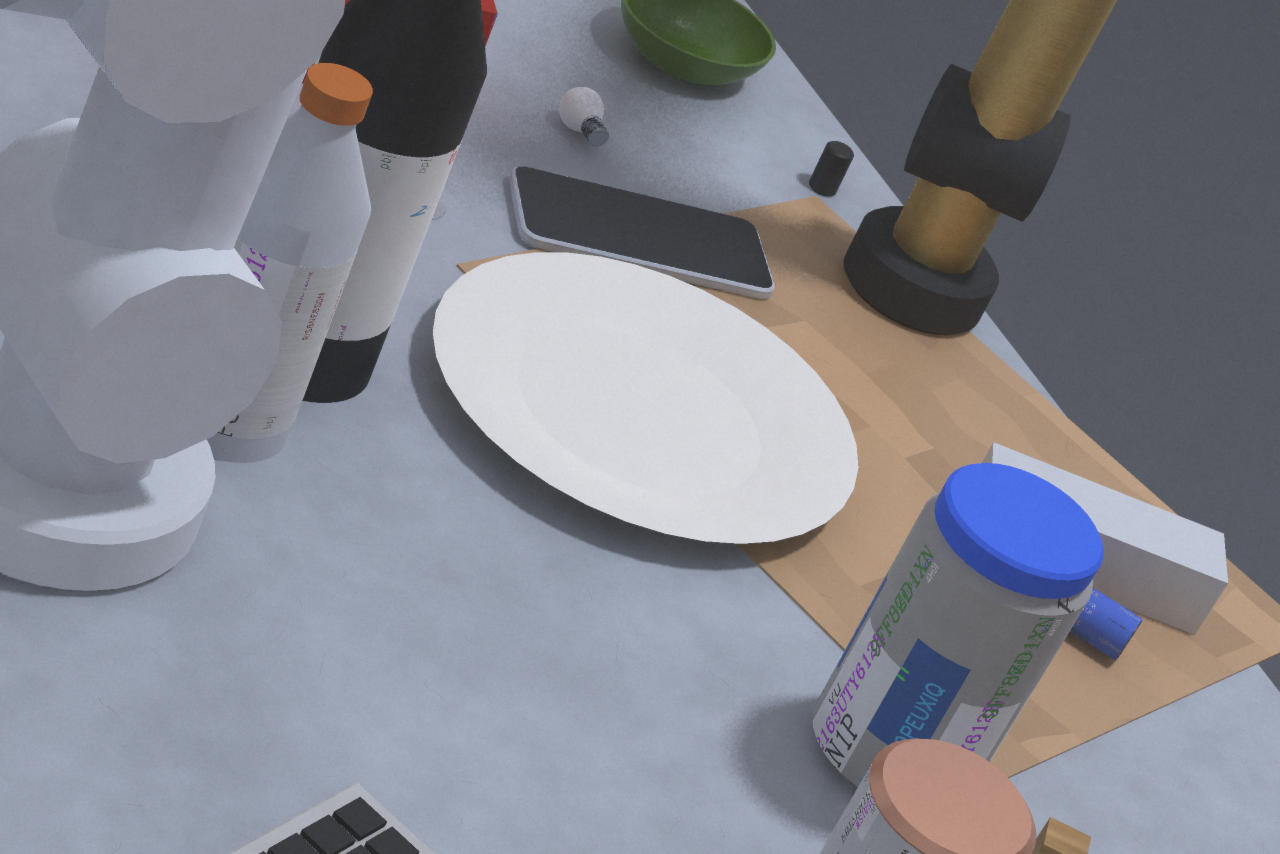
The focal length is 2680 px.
Has pixel column 271, row 76 got more than 8.4 feet of space between it and the camera? No
camera to the bulb at column 584, row 114 distance pls 5.3 feet
I need to know if the phone at column 640, row 232 is closer than 2.1 feet to the camera. No
Can you tell me which is farther away, the plate at column 645, row 397 or the bowl at column 699, row 38? The bowl
How far off is pixel column 1015, row 185 from whoever took this picture? 5.1 feet
Distance of pixel column 915, row 583 from the lens? 3.9 feet
